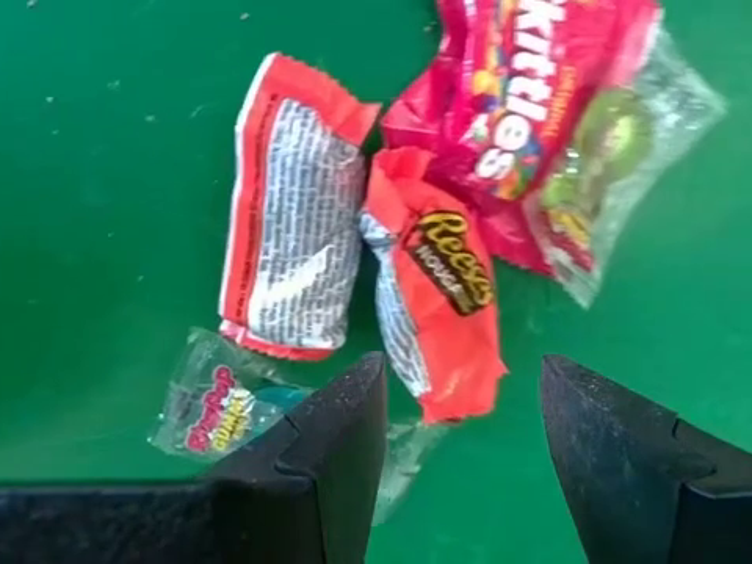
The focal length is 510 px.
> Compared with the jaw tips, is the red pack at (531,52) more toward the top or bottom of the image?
top
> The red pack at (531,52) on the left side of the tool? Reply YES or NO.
NO
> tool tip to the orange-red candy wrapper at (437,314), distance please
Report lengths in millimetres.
27
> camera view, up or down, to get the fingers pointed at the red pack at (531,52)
up
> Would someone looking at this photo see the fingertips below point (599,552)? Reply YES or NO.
NO
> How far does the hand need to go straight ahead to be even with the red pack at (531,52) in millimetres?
49
